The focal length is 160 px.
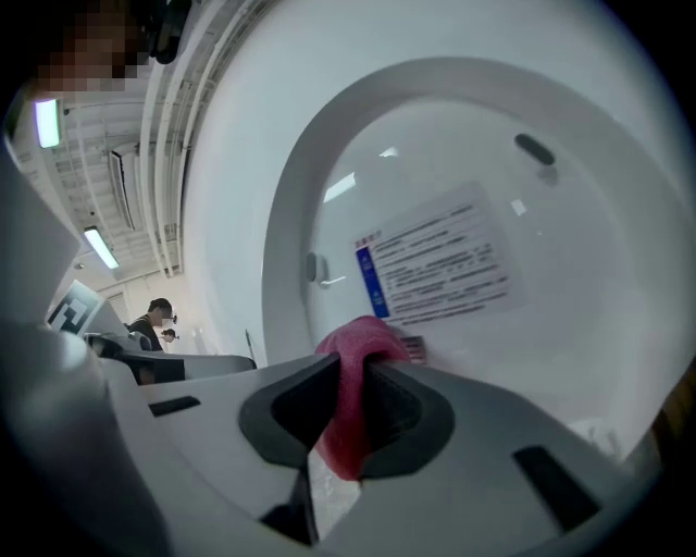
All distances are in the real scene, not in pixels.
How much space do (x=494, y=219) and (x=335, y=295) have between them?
0.596 ft

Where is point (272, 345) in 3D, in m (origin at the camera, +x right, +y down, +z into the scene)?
(-0.096, 0.088, 0.187)

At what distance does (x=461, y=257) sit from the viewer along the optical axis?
0.12m

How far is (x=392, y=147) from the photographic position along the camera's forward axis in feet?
0.49

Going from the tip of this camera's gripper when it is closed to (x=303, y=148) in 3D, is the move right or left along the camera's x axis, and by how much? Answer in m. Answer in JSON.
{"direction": "left", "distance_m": 0.053}

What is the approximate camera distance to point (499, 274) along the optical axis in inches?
4.18

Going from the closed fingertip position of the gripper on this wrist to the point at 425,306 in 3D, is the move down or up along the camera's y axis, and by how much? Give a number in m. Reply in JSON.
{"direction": "up", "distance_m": 0.024}

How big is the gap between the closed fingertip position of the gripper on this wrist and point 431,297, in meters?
0.10

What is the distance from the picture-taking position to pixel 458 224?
0.404ft

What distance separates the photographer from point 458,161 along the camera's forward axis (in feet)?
0.38

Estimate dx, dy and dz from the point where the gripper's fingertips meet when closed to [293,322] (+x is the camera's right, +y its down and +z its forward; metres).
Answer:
(-0.069, 0.011, 0.106)

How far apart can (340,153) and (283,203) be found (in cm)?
10.2

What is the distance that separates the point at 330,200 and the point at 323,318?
154 millimetres

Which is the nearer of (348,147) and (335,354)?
(335,354)

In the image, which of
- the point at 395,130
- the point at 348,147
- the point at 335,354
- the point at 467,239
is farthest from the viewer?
the point at 348,147

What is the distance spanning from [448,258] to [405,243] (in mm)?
43

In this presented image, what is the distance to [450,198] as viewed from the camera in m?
0.12

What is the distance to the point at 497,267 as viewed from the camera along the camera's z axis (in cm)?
10.7

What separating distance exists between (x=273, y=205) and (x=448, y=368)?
273 millimetres

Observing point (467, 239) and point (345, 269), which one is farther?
point (345, 269)

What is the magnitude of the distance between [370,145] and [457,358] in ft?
0.81

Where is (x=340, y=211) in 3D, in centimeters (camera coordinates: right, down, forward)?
(-1.0, -7.8, 19.1)

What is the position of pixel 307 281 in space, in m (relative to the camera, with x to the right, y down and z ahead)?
(-0.057, 0.008, 0.221)

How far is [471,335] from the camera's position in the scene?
4.73 inches

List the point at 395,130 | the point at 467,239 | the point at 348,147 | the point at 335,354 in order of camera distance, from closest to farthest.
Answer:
the point at 335,354 → the point at 467,239 → the point at 395,130 → the point at 348,147

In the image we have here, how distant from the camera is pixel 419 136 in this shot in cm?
13.1
